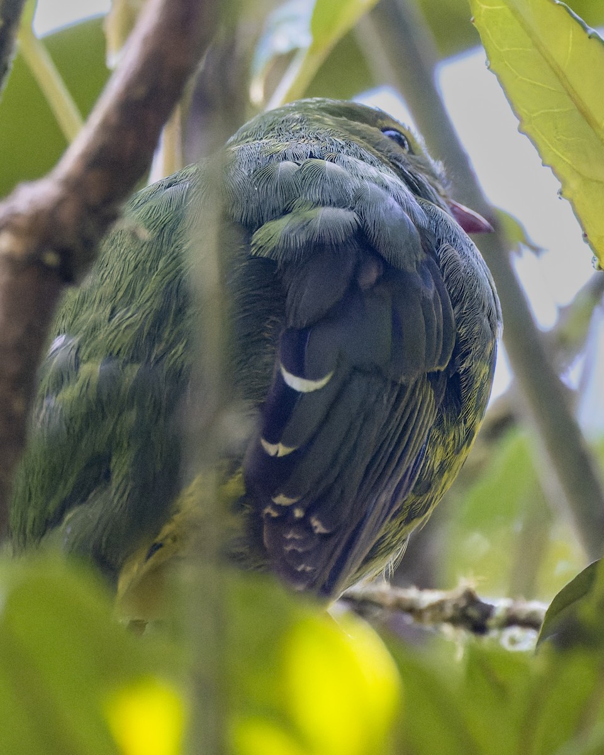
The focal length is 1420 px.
**Question:** Estimate how far the blurred green stem located at (50, 82) lies from the perched bird located at (297, 352) in the physical scene. [centimeters] Just the number.
**Answer:** 8.7

**Question:** How far does the perched bird lie from the point of view of this shot? [centimeters] Just the number.
**Answer:** 23.4

**Question:** Relative to the camera, is the thin twig located at (449, 608) nearer than the spot at pixel (271, 419)? Write 1 for yes and 0 for no.
**Answer:** 0

**Question:** Is the camera more than 50 centimetres away from the spot at pixel (509, 496)? Write 1 for yes and 0 for no.
**Answer:** 0

**Question:** Camera-to-blurred green stem located at (50, 82) range? [centimeters] Just the number.
**Answer:** 28.1

**Question:** Quick one: the spot at pixel (595, 79) nearer the lens than the spot at pixel (297, 340)? Write 1 for yes and 0 for no.
**Answer:** 1

**Question:** How long would a straight line from the thin twig located at (449, 608) to the spot at pixel (297, 340) be? [centimeters] Just the number.
**Answer:** 7.3

**Question:** How far is the spot at pixel (509, 496) away from the spot at pixel (595, 79)? [centimeters] Just the number.
**Answer:** 15.9

